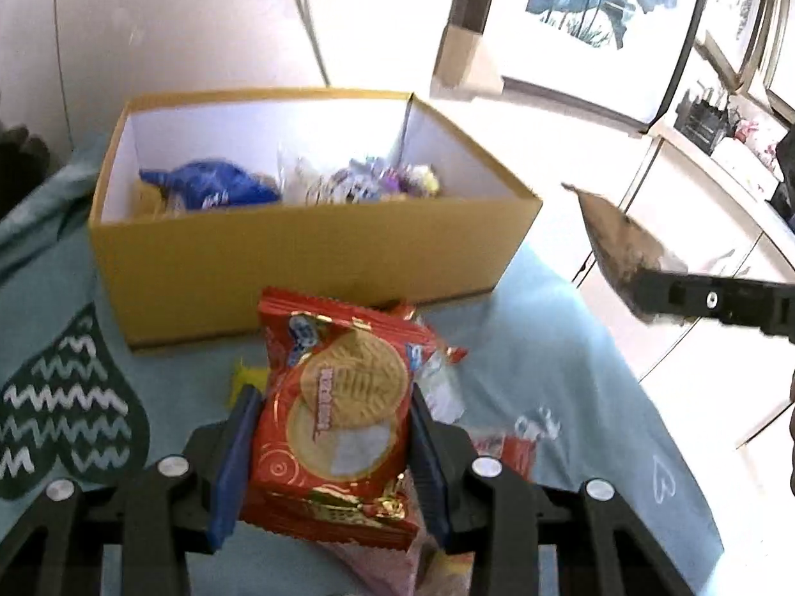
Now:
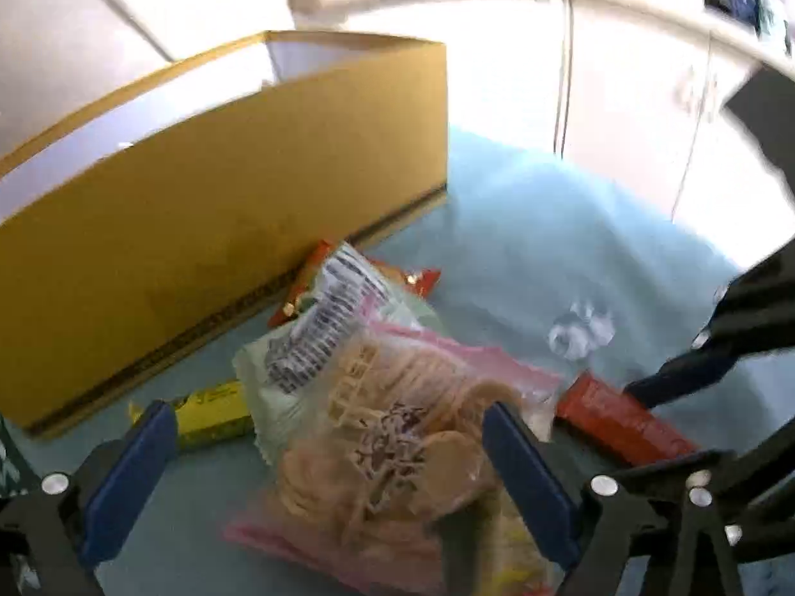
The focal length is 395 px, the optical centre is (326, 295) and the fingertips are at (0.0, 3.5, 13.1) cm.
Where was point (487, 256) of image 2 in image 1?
[500, 350]
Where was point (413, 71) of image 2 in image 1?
[517, 218]
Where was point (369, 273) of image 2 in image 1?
[427, 336]
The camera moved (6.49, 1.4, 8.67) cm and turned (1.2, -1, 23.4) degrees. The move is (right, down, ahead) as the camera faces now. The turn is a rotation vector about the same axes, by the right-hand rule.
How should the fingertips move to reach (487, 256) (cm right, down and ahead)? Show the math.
Same point in image 1: (500, 350)
Lens distortion: too large to triangulate
Depth ≈ 22.4 cm
Right of the camera ≈ 9.7 cm
Down from the camera ≈ -2.4 cm
Offset = (right, down, depth) − fingertips = (9.7, -2.4, 22.4) − (0.0, 3.5, 13.1) = (9.7, -5.9, 9.3) cm
Between the fingers? no
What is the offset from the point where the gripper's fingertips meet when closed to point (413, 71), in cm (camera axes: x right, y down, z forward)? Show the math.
Same point in image 1: (517, 218)
Lens distortion: too large to triangulate
Depth ≈ 18.7 cm
Right of the camera ≈ 4.8 cm
Down from the camera ≈ -12.2 cm
Offset = (right, down, depth) − fingertips = (4.8, -12.2, 18.7) − (0.0, 3.5, 13.1) = (4.8, -15.7, 5.6) cm
Between the fingers? no
